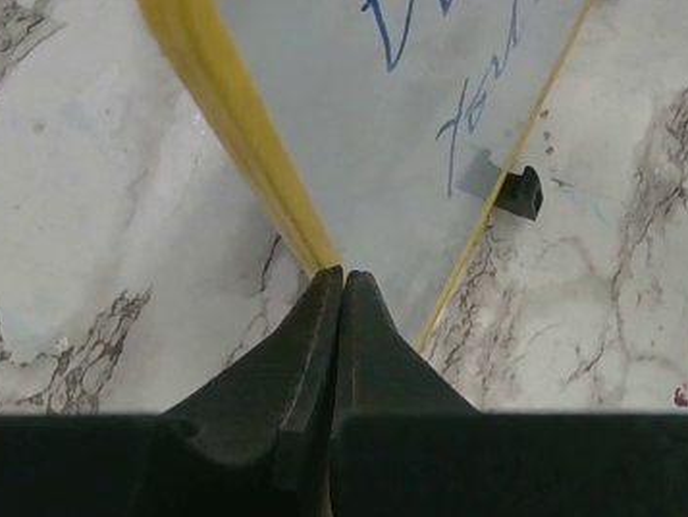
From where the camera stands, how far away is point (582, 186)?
0.37 metres

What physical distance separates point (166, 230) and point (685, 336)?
25.6cm

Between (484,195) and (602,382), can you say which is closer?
(484,195)

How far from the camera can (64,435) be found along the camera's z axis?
34 mm

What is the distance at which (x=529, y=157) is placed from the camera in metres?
0.37

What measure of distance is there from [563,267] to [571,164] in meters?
0.05

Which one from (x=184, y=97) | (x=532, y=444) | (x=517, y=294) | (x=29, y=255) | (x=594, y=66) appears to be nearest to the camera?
(x=532, y=444)

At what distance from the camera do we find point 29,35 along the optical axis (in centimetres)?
31.6

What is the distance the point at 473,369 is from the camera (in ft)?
1.13

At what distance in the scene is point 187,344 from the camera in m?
0.32

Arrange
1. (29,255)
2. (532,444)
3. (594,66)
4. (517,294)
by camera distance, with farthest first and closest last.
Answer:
1. (594,66)
2. (517,294)
3. (29,255)
4. (532,444)

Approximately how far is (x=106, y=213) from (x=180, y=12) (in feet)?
0.78

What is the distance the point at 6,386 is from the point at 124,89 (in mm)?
128

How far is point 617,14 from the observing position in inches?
15.34

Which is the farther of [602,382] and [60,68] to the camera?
[602,382]

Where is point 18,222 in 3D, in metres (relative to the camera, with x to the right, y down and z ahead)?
(-0.130, -0.015, 0.306)

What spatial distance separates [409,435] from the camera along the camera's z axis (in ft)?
0.11

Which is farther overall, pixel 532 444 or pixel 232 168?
pixel 232 168

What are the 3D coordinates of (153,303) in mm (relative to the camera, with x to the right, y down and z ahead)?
(-78, 18, 315)

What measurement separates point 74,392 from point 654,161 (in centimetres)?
29.6

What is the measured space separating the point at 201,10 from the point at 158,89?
9.66 inches

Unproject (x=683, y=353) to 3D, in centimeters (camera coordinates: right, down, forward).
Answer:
(16.9, 4.7, 37.2)

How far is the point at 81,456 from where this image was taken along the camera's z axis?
3.4 cm
